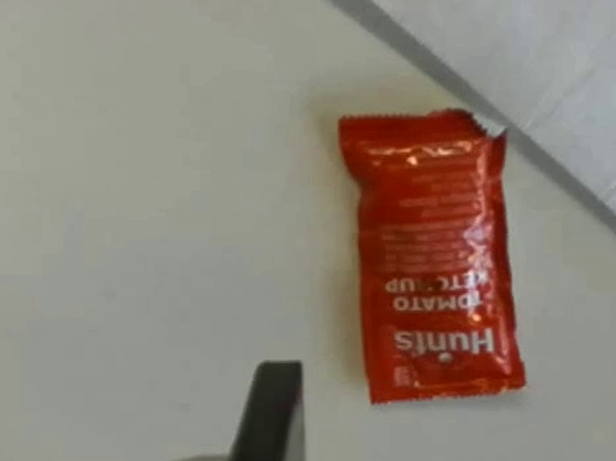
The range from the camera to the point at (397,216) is 0.219 m.
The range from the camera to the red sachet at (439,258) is 0.220 m.
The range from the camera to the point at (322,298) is 0.231 m.
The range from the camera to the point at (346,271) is 0.230 m.
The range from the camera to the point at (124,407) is 0.242 m.
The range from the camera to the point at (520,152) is 0.219 m.
